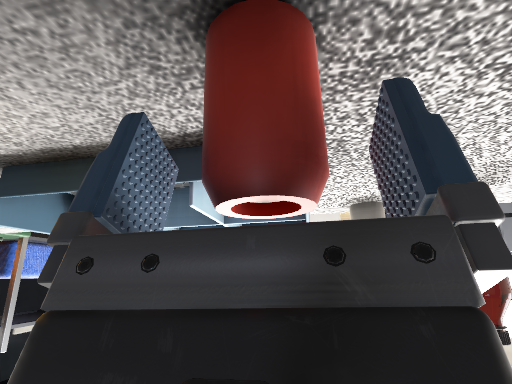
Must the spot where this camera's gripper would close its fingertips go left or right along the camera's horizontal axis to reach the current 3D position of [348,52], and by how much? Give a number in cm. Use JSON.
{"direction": "right", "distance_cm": 4.6}

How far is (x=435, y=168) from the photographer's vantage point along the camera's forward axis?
0.078 m

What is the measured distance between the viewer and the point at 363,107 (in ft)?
0.668

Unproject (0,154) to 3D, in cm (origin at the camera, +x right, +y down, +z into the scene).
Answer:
(-23.3, -3.4, 26.3)

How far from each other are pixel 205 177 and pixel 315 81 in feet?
0.206

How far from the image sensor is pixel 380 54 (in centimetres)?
15.5

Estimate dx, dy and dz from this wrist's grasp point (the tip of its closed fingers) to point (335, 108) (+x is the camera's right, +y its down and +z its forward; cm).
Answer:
(5.3, -3.2, 7.5)

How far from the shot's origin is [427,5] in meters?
0.127

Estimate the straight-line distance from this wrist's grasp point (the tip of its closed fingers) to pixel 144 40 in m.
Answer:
0.076

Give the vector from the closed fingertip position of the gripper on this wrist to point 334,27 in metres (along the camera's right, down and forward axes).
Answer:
(0.034, -0.052, 0.009)

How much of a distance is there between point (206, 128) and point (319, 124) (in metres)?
0.047

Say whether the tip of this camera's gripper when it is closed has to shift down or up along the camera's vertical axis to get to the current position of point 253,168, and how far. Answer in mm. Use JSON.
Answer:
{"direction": "down", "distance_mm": 19}

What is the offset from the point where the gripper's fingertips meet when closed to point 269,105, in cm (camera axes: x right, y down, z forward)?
(0.2, -0.5, -2.1)

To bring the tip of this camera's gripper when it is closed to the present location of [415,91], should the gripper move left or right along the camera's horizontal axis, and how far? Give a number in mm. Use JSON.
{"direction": "right", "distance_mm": 52}

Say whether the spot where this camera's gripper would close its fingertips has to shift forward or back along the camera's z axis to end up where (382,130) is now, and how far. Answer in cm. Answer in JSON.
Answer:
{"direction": "back", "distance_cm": 1.8}

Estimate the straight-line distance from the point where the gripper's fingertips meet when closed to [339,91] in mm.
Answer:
85

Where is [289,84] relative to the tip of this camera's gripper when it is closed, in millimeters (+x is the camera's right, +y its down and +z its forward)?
(10, -15, -17)

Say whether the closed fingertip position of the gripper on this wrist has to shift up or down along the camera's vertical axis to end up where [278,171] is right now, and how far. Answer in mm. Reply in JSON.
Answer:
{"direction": "down", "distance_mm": 20}

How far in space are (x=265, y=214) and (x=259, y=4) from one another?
0.301ft

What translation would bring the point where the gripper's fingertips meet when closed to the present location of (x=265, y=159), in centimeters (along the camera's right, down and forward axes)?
(0.0, 1.5, -2.7)
